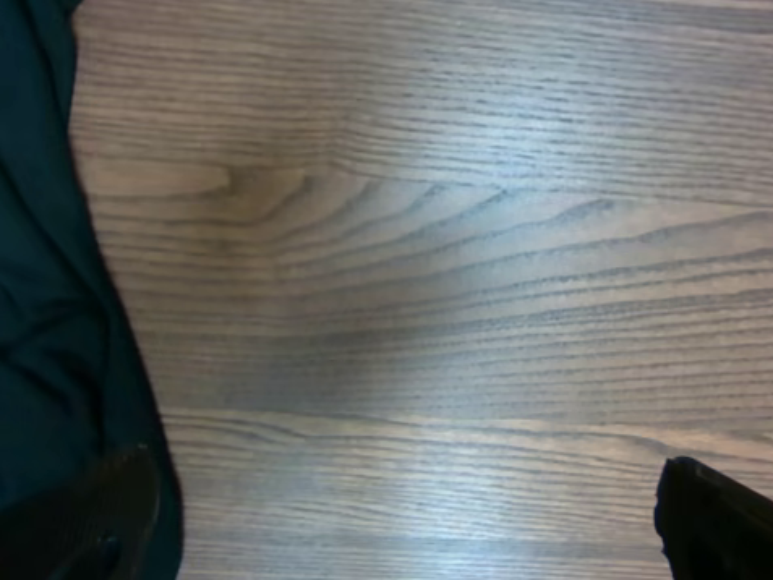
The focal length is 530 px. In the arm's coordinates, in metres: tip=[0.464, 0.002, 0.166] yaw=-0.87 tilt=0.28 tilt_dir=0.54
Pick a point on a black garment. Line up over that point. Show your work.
Black garment: at (21, 394)
Going straight down, the gripper lands at: (392, 296)
Gap right in the image ≈ -0.181 m
Gap up in the image ≈ -0.046 m
Image right, in the arm's axes = (cos(yaw), sin(yaw)) = (cos(-0.87), sin(-0.87)) = (0.645, -0.764)
Image up, in the arm's axes = (-sin(yaw), cos(yaw)) = (0.764, 0.645)
Move = gap right · image right + gap up · image up = -0.181 · (0.645, -0.764) + (-0.046) · (0.764, 0.645) = (-0.152, 0.109) m
Goal = tip + move = (0.464, 0.002) + (-0.152, 0.109) = (0.312, 0.111) m
Length of the move = √((-0.152)² + 0.109²) = 0.187 m
Lined up already (within 0.02 m)? 0.187 ≥ 0.02, so no
